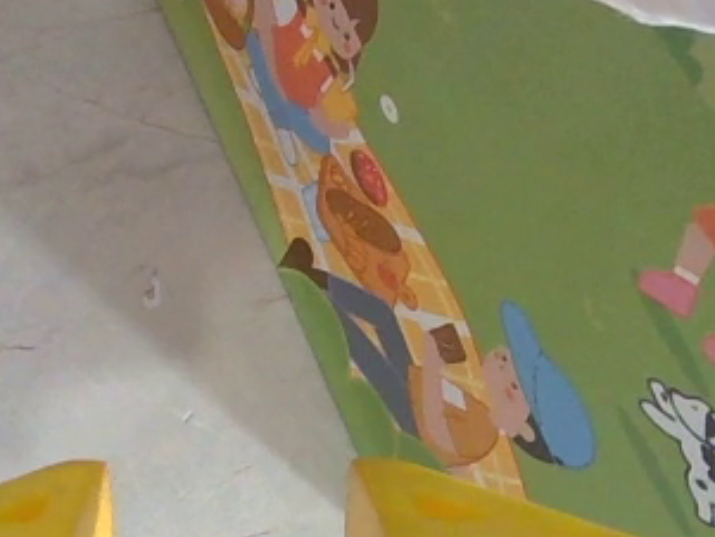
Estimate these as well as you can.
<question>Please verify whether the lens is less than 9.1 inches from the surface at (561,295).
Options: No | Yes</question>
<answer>Yes</answer>
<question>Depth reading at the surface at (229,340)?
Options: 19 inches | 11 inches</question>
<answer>11 inches</answer>
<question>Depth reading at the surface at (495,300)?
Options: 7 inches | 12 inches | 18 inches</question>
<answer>7 inches</answer>
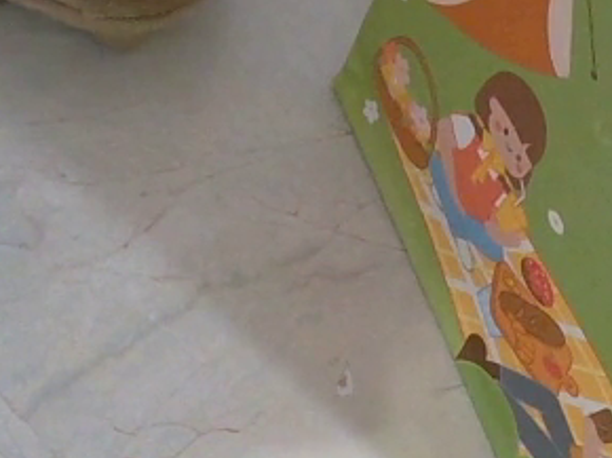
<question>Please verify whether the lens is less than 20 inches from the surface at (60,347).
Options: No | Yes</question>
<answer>Yes</answer>
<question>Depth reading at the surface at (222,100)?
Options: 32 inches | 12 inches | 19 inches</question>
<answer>12 inches</answer>
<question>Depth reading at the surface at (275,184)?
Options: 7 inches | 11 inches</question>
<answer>11 inches</answer>
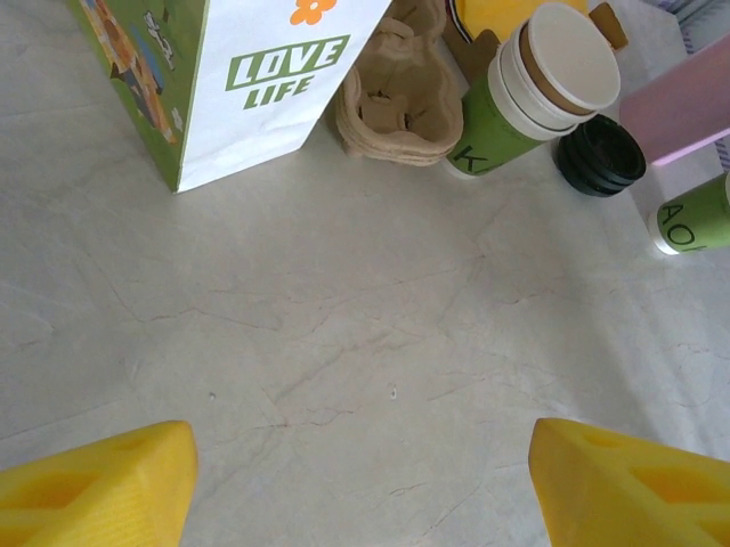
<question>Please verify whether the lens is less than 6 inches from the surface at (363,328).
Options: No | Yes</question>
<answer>No</answer>
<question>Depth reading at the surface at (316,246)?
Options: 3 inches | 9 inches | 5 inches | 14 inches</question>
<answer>14 inches</answer>
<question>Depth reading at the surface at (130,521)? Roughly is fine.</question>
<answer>3 inches</answer>
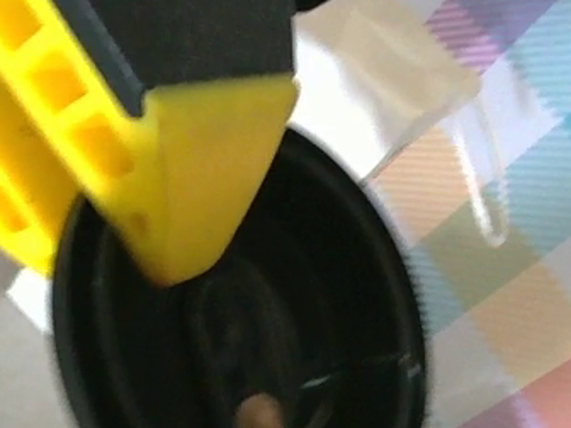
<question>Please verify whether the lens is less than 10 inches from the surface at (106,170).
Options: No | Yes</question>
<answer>Yes</answer>
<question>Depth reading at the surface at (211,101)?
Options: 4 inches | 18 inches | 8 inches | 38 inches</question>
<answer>4 inches</answer>
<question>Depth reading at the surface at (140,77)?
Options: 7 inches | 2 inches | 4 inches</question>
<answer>4 inches</answer>
